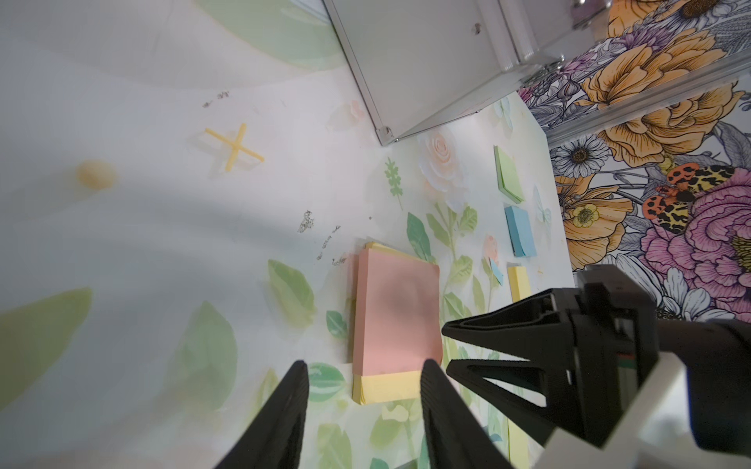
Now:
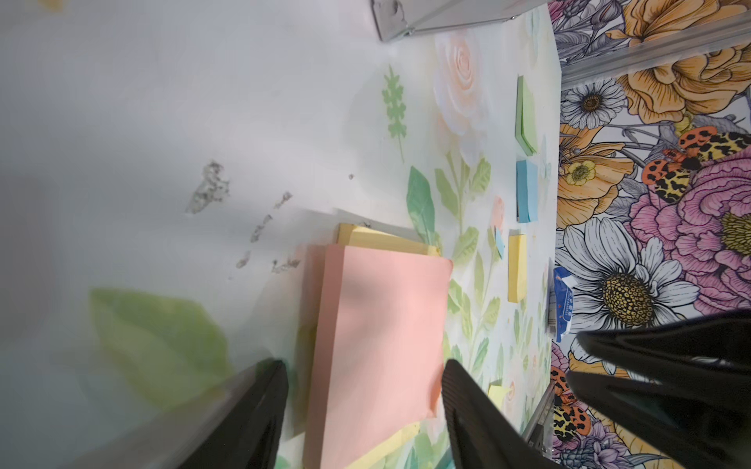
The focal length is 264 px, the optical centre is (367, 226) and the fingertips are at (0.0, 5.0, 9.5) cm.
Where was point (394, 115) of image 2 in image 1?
[394, 183]
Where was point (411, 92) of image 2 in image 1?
[404, 169]
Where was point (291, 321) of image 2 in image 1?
[342, 293]
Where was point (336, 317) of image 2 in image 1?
[366, 288]
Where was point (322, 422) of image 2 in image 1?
[361, 351]
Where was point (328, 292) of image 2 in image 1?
[361, 276]
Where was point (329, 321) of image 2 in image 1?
[362, 292]
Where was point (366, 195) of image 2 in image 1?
[380, 228]
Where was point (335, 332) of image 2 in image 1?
[366, 296]
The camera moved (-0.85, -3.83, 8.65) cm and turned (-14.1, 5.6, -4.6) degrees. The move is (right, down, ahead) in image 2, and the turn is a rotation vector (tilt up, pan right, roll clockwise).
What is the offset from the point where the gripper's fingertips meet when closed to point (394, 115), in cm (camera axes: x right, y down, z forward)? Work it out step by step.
Same point in image 1: (394, 183)
Lens distortion: small
Without the rotation = (394, 183) rotated by (14.1, -5.6, 4.6) degrees = (375, 114)
Parallax in x = 375 - 394 = -19 px
Pixels from centre = 375 - 367 = 8 px
Depth = (focal length * move right - pixels from centre * move ahead) / parallax = (264 * (-0.85) - 8 * 8.65) / (-19) = (-224.4 - 69.2) / (-19) = -293.6 / (-19) = 15.5 cm
Right of the camera: about 1.6 cm
Down from the camera: about -6.1 cm
From the fingertips = (right, down, depth) - fingertips = (1.6, -6.1, 15.5) - (0.0, 5.0, 9.5) = (1.6, -11.1, 6.0) cm
Between the fingers? no
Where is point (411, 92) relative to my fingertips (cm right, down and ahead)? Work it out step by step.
Same point in image 1: (404, 169)
Lens distortion: small
Without the rotation = (404, 169) rotated by (14.1, -5.6, 4.6) degrees = (387, 99)
Parallax in x = 387 - 411 = -24 px
Pixels from centre = 387 - 367 = 20 px
Depth = (focal length * move right - pixels from centre * move ahead) / parallax = (264 * (-0.85) - 20 * 8.65) / (-24) = (-224.4 - 173) / (-24) = -397.4 / (-24) = 16.6 cm
Right of the camera: about 2.8 cm
Down from the camera: about -7.9 cm
From the fingertips = (right, down, depth) - fingertips = (2.8, -7.9, 16.6) - (0.0, 5.0, 9.5) = (2.8, -12.9, 7.1) cm
Between the fingers? no
